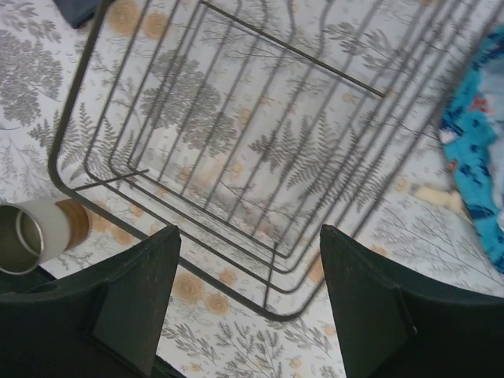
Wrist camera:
Q1. Tell me whether the cup at (39, 228) is left or right of the dish rack at (249, 133) in the image.
A) right B) left
A1. B)

Q2. Please state whether the cup at (39, 228) is down or up from the dish rack at (249, 133) in the image frame.
A) down B) up
A2. A)

Q3. i'm wondering: would 400 millimetres forward take the fingertips past the dish rack at (249, 133)?
A) No B) Yes
A3. B)

